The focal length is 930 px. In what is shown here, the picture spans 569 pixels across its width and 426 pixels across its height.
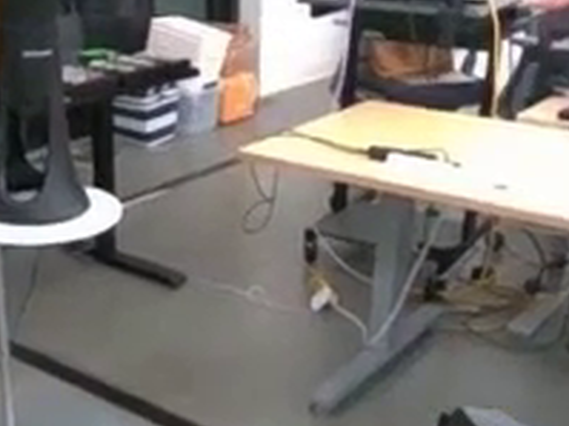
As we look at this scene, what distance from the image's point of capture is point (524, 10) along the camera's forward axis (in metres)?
3.309

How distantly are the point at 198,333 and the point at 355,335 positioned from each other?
0.517m

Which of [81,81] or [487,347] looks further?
[487,347]

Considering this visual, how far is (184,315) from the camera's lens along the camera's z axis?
10.481 feet

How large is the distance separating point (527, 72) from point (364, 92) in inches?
21.40

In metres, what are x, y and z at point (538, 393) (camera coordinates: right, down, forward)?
(0.731, 0.536, 2.862)

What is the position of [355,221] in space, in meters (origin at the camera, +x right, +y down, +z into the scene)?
(0.234, 0.036, 3.359)

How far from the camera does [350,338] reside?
310.6cm

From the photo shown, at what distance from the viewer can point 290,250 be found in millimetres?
3832

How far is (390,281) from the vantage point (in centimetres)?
289.0

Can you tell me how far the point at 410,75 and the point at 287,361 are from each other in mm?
1164

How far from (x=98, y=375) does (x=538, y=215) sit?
136.8 cm

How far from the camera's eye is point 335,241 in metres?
3.499

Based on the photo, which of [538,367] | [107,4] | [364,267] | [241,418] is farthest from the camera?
[107,4]

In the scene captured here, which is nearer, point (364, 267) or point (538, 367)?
point (538, 367)

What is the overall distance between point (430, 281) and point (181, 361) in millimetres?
1028

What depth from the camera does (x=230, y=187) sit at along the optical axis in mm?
4583

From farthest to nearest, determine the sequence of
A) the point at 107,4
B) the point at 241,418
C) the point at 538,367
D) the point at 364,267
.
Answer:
the point at 107,4
the point at 364,267
the point at 538,367
the point at 241,418

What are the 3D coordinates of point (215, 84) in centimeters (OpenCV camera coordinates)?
(-40.3, -71.3, 527.3)

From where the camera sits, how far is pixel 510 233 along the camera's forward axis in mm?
3747

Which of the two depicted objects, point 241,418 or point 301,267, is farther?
point 301,267

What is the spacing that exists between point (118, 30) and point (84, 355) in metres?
2.759

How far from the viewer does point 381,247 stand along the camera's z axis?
288.5 cm
